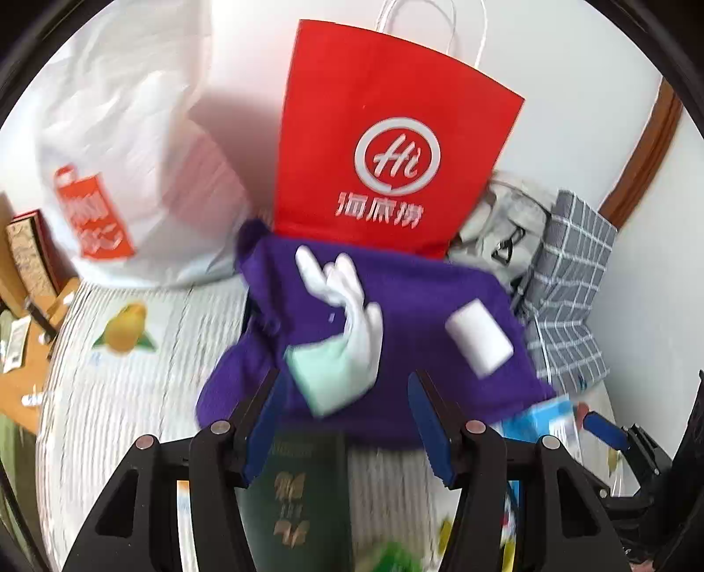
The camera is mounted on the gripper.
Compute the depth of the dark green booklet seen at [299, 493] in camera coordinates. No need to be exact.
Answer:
137 millimeters
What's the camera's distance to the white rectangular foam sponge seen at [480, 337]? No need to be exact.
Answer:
284 millimeters
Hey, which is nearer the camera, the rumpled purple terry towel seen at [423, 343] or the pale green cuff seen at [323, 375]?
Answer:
the pale green cuff
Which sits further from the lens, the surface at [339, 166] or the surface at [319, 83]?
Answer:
the surface at [339, 166]
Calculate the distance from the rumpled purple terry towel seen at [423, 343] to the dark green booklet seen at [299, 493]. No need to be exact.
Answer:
212 millimeters
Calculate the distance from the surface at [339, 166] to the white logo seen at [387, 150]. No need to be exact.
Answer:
49 millimeters
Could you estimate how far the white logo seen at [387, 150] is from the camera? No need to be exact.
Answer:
223 millimeters
